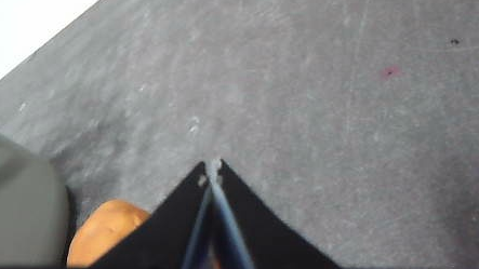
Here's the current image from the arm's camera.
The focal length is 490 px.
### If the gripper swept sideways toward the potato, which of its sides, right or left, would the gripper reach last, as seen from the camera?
left

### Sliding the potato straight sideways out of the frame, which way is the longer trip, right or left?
right

